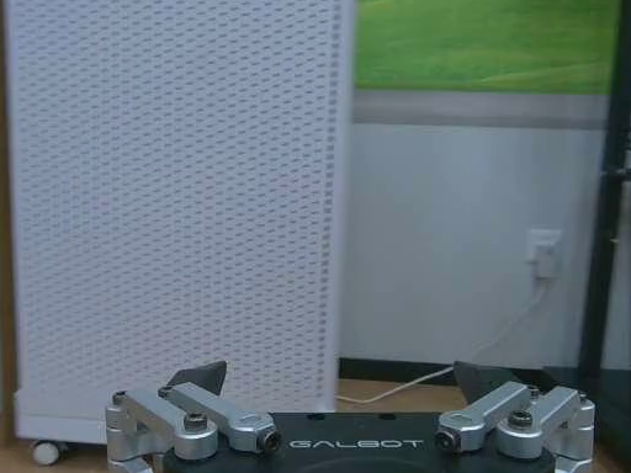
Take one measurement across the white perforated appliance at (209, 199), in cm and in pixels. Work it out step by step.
Real span ≈ 54.4 cm
Edge pixels: (12, 199), (343, 199)
Span in the image = 343 − 12 = 331 px
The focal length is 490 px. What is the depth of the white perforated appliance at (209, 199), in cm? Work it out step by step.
Distance = focal length × real span / span in the image = 490 × 54.4 / 331 = 80.5 cm
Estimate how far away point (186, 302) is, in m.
0.797
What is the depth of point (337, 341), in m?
0.797
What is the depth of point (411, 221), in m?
1.271
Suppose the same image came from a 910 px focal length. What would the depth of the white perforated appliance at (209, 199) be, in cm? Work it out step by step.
Distance = focal length × real span / span in the image = 910 × 54.4 / 331 = 149.6 cm
